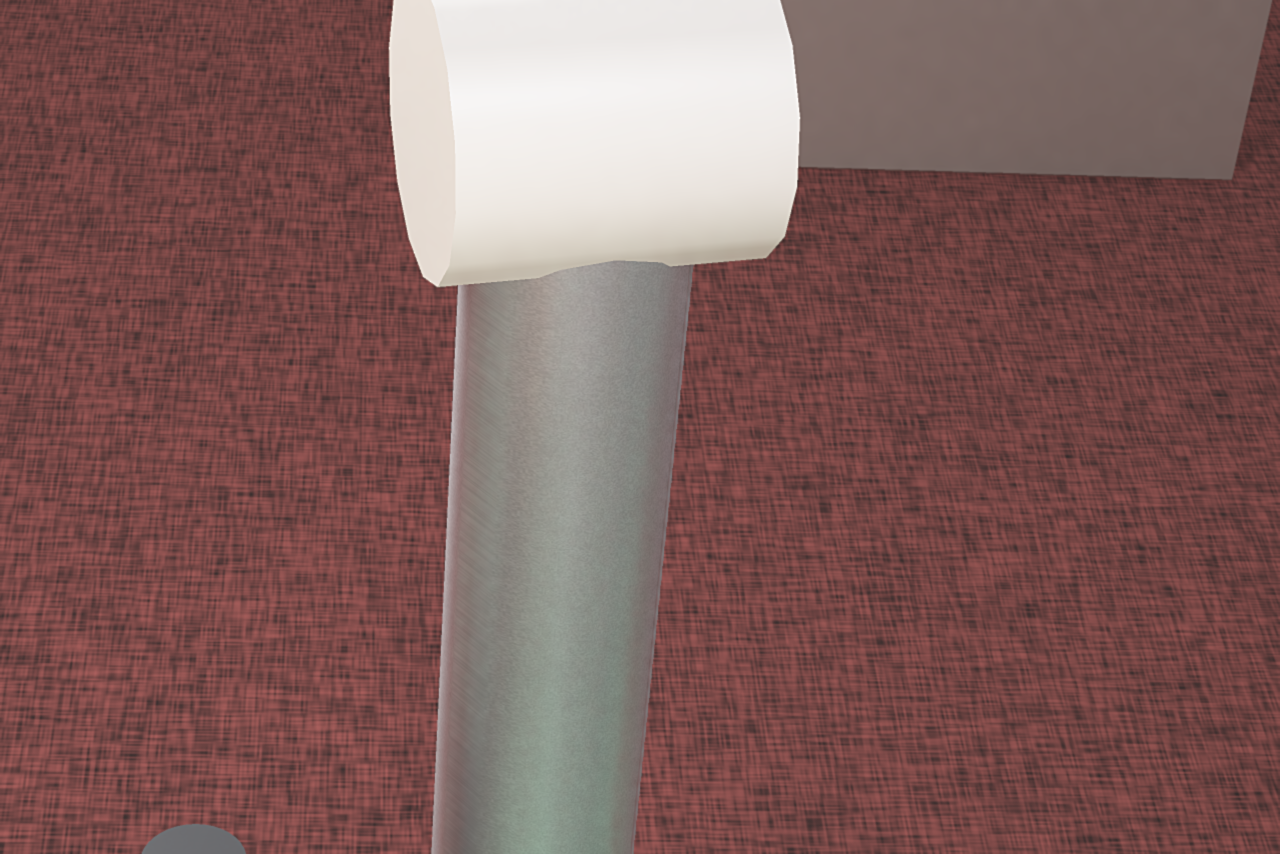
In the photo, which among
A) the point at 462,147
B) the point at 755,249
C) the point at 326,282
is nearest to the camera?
the point at 462,147

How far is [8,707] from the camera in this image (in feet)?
7.32

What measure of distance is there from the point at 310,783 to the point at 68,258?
723mm

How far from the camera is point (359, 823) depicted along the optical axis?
2.16 m

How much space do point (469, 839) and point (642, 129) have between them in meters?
0.24

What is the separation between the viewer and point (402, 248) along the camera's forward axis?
2.77 m

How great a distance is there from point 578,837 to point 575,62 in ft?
0.81

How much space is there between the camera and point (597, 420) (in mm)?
751

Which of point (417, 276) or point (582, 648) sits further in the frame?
point (417, 276)

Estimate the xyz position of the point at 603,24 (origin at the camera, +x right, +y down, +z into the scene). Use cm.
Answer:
(-0.8, -9.4, 69.9)

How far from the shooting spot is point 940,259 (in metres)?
2.82

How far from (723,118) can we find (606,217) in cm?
3.6

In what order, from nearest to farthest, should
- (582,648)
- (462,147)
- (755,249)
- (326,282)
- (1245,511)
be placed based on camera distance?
(462,147) → (755,249) → (582,648) → (1245,511) → (326,282)

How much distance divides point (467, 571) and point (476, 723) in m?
0.05

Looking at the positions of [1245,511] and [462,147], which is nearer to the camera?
[462,147]

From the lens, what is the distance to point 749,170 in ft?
2.32

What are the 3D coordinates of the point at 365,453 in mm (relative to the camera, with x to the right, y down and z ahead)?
(-230, 22, 2514)

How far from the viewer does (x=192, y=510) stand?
243.5 centimetres

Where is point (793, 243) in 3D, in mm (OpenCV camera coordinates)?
(144, -173, 2826)

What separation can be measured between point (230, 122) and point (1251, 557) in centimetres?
108.4

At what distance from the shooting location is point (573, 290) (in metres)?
0.73

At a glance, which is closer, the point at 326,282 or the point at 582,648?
the point at 582,648

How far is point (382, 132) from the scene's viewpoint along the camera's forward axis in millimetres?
2932
